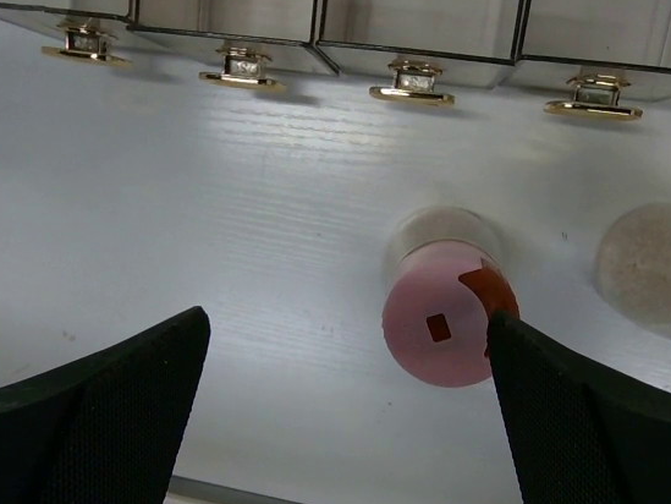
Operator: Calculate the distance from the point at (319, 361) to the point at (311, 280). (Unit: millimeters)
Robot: 49 mm
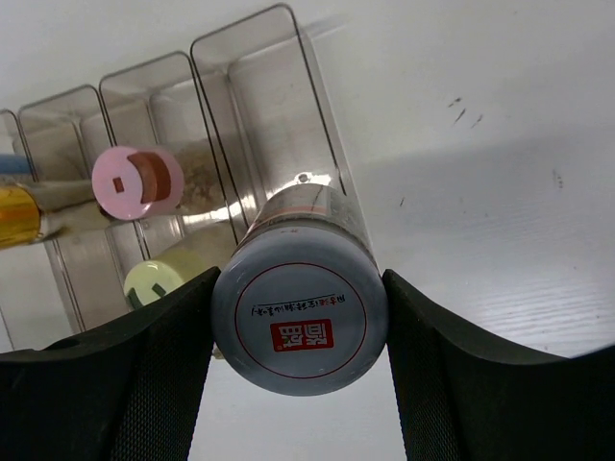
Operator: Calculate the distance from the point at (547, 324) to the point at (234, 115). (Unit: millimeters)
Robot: 314 mm
